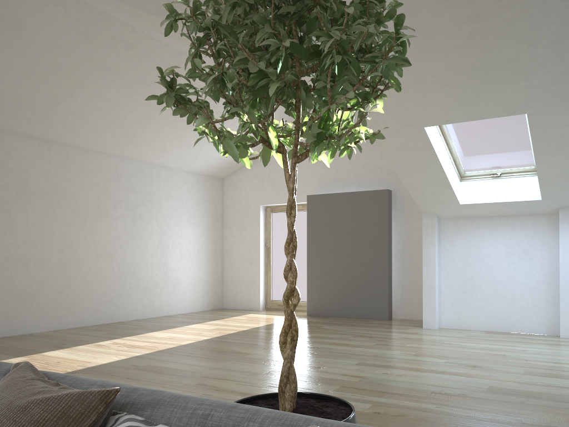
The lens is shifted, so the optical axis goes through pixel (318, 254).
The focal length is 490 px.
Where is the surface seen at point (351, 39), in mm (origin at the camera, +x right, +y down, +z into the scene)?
(80, -526, 1207)

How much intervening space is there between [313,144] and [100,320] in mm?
7498

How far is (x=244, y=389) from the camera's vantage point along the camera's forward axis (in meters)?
3.90

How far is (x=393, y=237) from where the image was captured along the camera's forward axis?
871 centimetres

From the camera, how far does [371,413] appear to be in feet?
10.7

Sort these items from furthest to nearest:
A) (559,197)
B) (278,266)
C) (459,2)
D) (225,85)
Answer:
(278,266) > (559,197) > (459,2) > (225,85)

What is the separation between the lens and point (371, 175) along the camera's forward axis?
29.3 feet

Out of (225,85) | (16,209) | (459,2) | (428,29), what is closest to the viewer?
(225,85)

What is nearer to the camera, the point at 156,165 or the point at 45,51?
the point at 45,51

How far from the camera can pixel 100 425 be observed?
1228mm

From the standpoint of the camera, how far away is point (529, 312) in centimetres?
685

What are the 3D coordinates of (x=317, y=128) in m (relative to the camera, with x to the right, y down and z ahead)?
(0.00, -0.35, 1.37)

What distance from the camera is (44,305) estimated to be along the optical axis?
23.3 ft

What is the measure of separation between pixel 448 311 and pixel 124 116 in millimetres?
5583

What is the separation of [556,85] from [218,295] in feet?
25.3

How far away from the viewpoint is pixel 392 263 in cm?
871

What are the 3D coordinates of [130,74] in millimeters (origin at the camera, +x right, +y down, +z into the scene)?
(-2435, -2328, 6394)

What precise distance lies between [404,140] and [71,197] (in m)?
5.08

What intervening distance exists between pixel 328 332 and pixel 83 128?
4623mm

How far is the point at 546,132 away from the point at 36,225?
22.0 ft

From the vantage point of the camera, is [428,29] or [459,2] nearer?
[459,2]

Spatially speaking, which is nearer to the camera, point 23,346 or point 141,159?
point 23,346

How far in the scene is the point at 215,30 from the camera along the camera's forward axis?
143 centimetres
